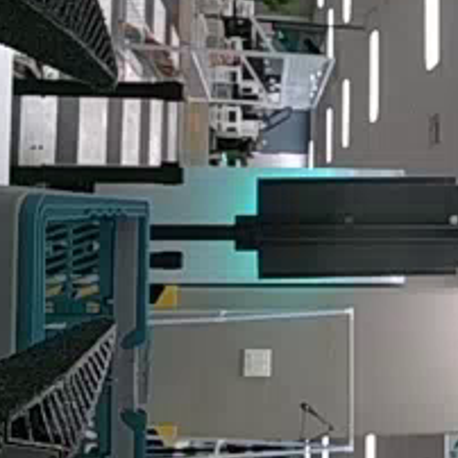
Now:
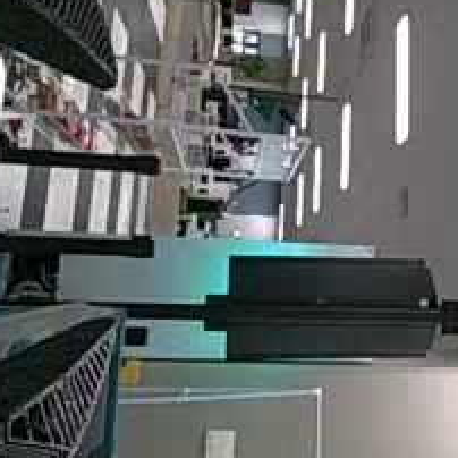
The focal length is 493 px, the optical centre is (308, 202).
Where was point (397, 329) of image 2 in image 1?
[427, 246]
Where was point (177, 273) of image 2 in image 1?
[207, 196]
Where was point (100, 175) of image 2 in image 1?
[129, 114]
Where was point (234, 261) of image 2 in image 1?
[262, 183]
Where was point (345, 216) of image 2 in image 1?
[375, 149]
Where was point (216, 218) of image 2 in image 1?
[246, 157]
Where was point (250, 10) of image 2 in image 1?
out of view
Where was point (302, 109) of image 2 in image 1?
[328, 40]
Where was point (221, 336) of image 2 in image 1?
[252, 256]
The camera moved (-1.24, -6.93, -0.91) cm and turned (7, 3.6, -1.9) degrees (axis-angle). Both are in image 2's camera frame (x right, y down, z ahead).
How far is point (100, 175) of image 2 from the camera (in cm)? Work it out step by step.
Match in image 1: (129, 114)
Lens distortion: small
Without the rotation = (129, 114) rotated by (-7, -3.6, 1.9) degrees = (98, 167)
Shift in y = 167 - 175 = -8 px, too small to triangulate
Depth ≈ 401.8 cm
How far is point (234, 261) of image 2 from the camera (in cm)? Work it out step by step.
Match in image 1: (262, 183)
Lens distortion: small
Without the rotation = (262, 183) rotated by (-7, -3.6, 1.9) degrees = (230, 241)
Shift in y = 241 - 261 = -20 px
Pixels from centre = 241 - 202 = 39 px
Depth = (focal length × move down - pixels from centre × move ahead) / shift = (493 × (-6.93) - 39 × (-0.91)) / (-20) = (-3416.49 - (-35.49)) / (-20) = -3381 / (-20) = 169.1 cm
